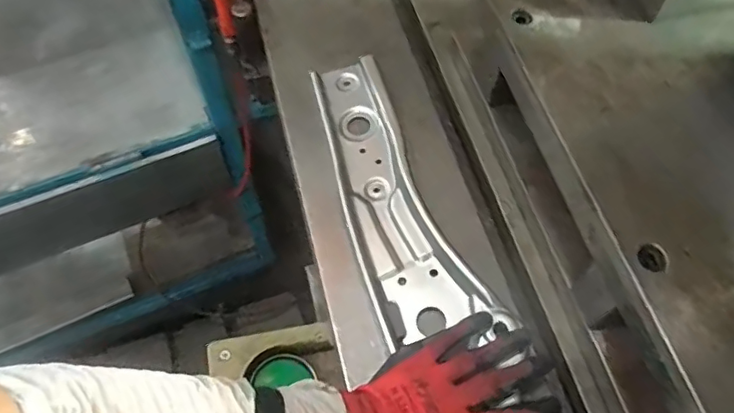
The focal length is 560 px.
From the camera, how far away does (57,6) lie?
1.055m

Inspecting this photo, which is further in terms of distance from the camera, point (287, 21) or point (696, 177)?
point (287, 21)

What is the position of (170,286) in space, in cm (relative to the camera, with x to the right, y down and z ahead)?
(-49.1, 20.0, 140.0)

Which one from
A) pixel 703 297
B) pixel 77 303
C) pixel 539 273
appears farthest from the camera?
pixel 77 303

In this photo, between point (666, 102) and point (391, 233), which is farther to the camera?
point (391, 233)

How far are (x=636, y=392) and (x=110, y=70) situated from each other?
0.961 metres

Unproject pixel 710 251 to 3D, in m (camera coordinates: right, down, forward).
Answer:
(0.248, 0.032, 0.401)

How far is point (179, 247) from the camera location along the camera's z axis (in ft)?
4.708

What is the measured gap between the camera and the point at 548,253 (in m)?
0.511

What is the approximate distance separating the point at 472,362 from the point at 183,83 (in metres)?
0.752

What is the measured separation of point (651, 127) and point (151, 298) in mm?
1244

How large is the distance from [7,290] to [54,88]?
67.0 cm

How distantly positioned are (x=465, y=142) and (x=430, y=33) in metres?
0.152

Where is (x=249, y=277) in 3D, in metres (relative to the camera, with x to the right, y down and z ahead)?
(-0.298, 0.180, 1.423)

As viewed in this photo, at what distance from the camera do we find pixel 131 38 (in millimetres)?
1037

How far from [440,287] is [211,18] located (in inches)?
19.18

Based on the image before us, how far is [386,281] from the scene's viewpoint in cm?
51.5

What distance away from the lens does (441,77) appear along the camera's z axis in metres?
0.675

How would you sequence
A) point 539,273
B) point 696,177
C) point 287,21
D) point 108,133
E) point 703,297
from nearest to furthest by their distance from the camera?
1. point 703,297
2. point 696,177
3. point 539,273
4. point 287,21
5. point 108,133

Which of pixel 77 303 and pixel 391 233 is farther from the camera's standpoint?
pixel 77 303

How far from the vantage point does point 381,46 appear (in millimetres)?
637

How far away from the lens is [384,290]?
0.511 meters

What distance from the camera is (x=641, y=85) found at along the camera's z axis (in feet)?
1.530
